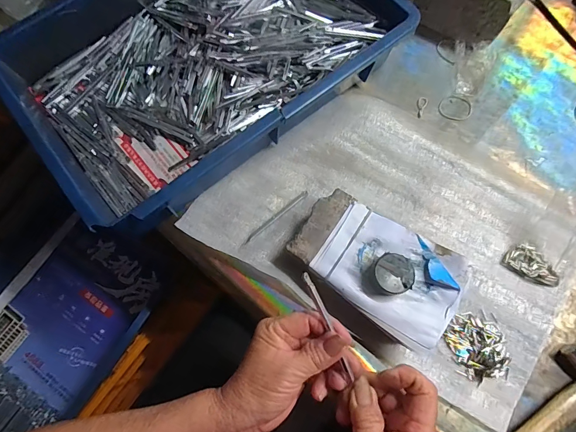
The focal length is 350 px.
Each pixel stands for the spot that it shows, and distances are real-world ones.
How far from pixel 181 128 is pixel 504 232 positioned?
39.7 centimetres

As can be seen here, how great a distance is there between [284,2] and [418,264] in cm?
35.6

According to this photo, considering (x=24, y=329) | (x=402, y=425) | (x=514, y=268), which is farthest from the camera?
(x=24, y=329)

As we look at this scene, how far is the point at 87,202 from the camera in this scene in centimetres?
34.3

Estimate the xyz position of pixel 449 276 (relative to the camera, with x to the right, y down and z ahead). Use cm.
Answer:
(15.7, 5.9, 35.1)

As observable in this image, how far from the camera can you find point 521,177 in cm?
42.4

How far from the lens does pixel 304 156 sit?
429 millimetres

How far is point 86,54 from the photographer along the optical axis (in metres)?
0.440

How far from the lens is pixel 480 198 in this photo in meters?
0.420

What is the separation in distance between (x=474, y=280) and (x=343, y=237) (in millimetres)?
158

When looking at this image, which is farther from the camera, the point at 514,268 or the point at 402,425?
the point at 514,268

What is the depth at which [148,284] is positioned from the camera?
64.2cm

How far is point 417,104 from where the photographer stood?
461mm

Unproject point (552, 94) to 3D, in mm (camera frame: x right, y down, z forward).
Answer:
(336, -154, 466)

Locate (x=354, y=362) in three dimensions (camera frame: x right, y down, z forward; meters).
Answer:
(0.052, 0.115, 0.279)

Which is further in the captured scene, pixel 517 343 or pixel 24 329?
pixel 24 329

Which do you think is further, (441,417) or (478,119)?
(478,119)

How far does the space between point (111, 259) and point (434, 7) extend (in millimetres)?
644

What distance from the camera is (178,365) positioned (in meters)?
0.458

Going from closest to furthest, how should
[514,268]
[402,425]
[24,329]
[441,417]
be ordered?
[402,425], [441,417], [514,268], [24,329]

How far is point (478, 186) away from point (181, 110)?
0.366 m

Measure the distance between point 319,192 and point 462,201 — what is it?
16.5 centimetres

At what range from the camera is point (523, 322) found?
383mm
